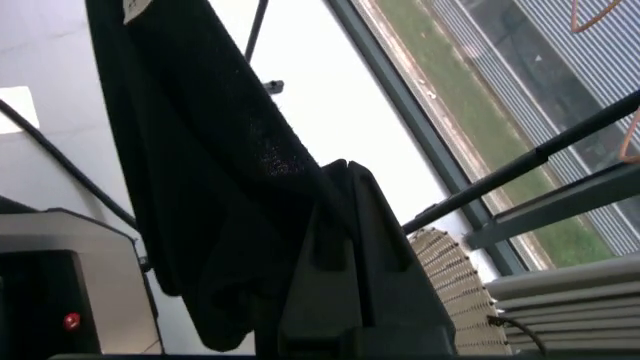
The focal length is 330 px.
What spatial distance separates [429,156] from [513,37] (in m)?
0.56

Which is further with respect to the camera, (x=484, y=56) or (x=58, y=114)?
(x=484, y=56)

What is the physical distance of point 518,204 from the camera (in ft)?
4.35

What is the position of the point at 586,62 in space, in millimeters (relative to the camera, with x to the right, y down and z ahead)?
(856, -382, 1035)

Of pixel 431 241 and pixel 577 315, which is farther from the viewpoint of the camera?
pixel 577 315

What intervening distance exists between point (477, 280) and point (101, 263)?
0.78 metres

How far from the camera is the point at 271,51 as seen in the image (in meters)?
1.41

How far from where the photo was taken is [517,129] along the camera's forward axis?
124.9 cm

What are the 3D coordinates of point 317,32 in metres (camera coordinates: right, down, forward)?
(-0.015, -0.727, 1.584)

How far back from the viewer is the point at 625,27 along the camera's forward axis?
3.112 feet

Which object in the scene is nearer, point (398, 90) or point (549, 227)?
point (549, 227)

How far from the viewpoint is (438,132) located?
4.960 feet

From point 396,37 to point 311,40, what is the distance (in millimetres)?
406

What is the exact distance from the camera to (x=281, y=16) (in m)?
1.53

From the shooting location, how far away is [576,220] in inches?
44.86

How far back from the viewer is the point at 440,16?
1.35 m

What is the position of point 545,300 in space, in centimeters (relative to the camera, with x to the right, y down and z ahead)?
(73.4, 39.1, 105.0)

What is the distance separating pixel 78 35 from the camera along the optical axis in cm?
107.8

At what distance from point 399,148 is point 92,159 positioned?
1.15 meters

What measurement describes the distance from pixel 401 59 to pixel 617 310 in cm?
123.5

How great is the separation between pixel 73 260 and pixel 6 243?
0.11 m

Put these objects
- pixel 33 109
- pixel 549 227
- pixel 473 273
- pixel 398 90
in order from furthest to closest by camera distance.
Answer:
pixel 398 90
pixel 549 227
pixel 33 109
pixel 473 273

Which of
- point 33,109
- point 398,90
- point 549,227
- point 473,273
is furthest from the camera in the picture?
point 398,90
